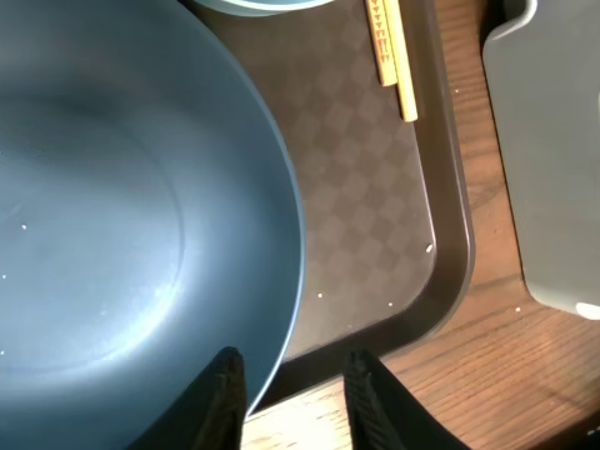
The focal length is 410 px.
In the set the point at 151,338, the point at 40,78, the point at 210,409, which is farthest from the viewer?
the point at 151,338

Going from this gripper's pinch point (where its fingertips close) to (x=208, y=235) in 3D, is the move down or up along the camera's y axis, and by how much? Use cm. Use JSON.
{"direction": "up", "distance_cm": 2.9}

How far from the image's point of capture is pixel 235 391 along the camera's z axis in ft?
0.28

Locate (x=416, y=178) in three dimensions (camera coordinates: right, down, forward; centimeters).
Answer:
(6.2, -2.5, 21.7)

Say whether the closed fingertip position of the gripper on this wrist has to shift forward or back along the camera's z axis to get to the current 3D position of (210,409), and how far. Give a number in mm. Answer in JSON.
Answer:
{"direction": "back", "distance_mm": 30}

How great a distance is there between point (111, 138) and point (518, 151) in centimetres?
20.3

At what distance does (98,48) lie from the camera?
0.480 feet

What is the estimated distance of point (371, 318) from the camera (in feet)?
0.73

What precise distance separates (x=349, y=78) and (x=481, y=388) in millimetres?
206

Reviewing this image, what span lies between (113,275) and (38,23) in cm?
10.0

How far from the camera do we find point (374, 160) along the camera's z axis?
8.15 inches

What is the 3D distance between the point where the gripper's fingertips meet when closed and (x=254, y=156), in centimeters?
8.1

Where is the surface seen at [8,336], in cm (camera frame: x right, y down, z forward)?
(-12.2, 4.7, 16.5)

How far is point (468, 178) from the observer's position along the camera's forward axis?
0.23m

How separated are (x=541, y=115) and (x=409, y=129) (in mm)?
63

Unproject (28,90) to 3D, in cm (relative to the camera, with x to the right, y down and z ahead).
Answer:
(-10.5, -5.2, 15.3)

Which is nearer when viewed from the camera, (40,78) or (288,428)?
(40,78)

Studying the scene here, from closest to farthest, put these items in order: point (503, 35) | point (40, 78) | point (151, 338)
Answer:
point (40, 78) → point (151, 338) → point (503, 35)

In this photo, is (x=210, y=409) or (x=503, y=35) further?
(x=503, y=35)

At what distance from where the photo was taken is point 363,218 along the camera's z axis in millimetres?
210

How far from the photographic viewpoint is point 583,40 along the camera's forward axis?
0.17 meters

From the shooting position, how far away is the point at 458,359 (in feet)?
0.81

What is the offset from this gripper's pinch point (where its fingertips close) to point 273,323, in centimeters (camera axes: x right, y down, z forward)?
(-0.7, 0.3, 5.6)

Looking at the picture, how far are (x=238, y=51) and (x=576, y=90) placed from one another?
5.92 inches

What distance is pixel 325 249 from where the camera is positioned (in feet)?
0.68

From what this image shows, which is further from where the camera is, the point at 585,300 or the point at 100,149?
the point at 585,300

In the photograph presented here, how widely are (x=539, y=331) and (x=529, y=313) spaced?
0.058ft
